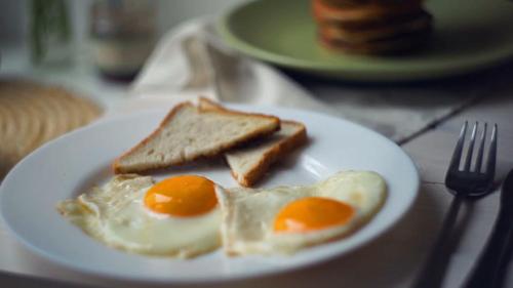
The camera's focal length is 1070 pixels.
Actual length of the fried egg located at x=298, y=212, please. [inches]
Roughly 3.9 in.
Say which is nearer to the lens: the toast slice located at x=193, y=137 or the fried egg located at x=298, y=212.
The fried egg.
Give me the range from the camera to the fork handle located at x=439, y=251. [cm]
Roughly 62.7 cm.
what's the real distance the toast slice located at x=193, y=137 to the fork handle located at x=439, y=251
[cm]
Roughly 22.8 cm.
